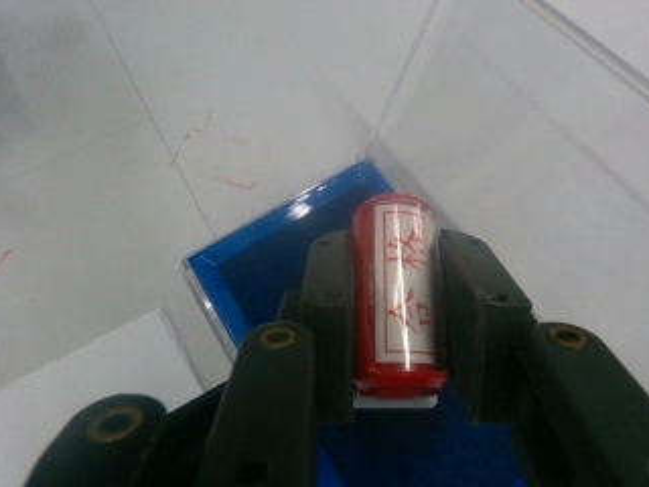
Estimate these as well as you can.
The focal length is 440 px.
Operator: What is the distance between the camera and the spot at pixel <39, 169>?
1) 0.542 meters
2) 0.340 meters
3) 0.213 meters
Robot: 3
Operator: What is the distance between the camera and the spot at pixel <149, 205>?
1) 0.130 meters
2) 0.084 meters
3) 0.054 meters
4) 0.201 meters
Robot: 4
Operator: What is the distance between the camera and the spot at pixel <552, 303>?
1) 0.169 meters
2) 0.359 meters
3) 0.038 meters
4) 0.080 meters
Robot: 1
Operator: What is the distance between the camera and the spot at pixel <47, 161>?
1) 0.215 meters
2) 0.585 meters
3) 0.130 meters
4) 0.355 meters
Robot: 1
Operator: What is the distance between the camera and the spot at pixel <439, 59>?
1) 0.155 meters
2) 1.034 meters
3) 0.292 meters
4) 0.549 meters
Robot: 1
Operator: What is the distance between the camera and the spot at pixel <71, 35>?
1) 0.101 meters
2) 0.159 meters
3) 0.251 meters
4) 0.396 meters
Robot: 3
